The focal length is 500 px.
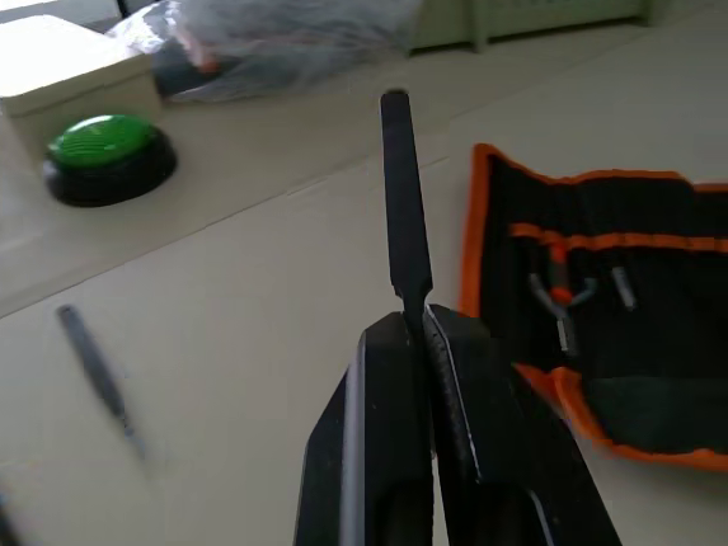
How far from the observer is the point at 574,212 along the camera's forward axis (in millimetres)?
277

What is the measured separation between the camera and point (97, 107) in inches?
13.45

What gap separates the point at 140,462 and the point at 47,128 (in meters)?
0.252

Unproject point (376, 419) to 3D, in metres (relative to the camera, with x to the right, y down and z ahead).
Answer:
(0.002, 0.018, 0.062)

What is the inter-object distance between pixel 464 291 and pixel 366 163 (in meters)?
0.134

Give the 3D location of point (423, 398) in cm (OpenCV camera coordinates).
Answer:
(0.8, 1.7, 6.6)

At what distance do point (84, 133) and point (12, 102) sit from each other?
0.046 metres

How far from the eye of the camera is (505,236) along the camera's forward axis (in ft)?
0.853

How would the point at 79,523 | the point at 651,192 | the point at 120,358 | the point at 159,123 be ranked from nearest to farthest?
1. the point at 79,523
2. the point at 120,358
3. the point at 651,192
4. the point at 159,123

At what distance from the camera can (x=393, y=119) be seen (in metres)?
0.129

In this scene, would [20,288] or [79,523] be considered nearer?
[79,523]

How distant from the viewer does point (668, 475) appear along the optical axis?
0.169 m

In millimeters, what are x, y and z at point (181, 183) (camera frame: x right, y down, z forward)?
(-118, -58, 323)

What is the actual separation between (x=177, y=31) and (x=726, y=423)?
42.8 cm

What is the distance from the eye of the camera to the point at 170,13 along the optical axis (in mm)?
397

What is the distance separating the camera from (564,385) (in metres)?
0.190

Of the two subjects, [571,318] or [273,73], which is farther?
[273,73]

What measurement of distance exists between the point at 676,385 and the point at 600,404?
0.032 meters

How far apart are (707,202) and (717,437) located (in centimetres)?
15.7

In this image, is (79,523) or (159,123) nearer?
(79,523)

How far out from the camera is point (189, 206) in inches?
11.98

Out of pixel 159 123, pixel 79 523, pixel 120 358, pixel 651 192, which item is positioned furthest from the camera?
pixel 159 123

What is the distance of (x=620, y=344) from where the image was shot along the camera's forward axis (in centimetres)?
21.2
